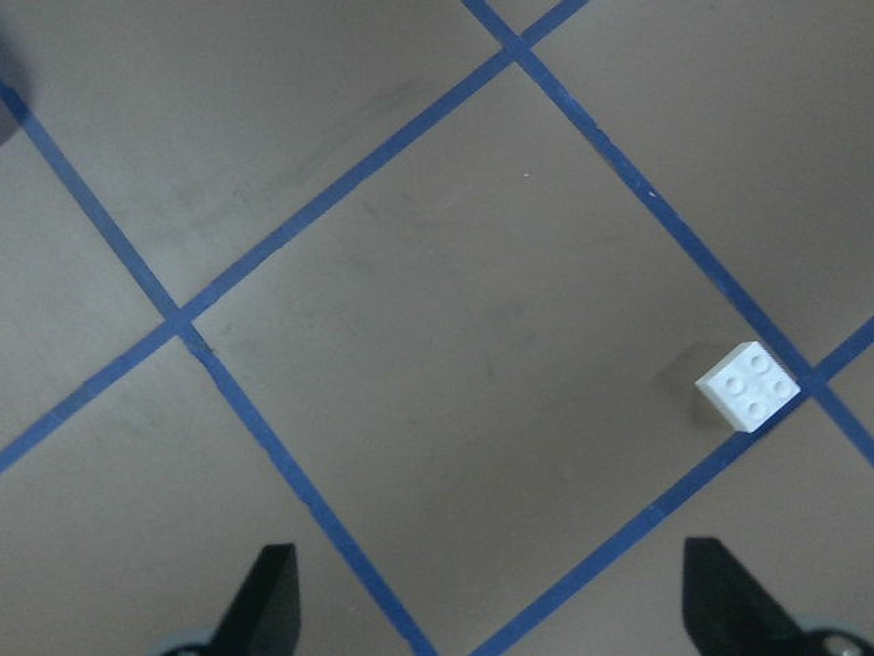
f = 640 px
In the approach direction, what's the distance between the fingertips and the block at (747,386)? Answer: Approximately 151 millimeters.
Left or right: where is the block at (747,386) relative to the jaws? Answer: Right, that's it.
